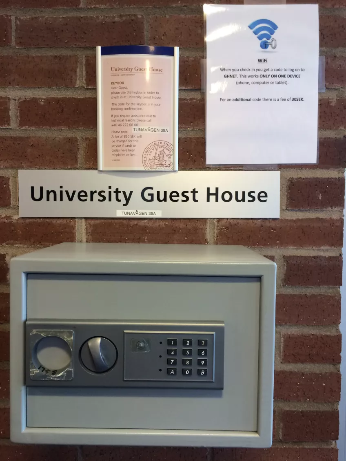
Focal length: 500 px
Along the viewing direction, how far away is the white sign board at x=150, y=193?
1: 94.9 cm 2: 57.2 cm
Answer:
1
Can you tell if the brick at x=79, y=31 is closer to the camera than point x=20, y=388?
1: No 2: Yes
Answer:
1
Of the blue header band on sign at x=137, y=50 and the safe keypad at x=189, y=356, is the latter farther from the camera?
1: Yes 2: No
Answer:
2
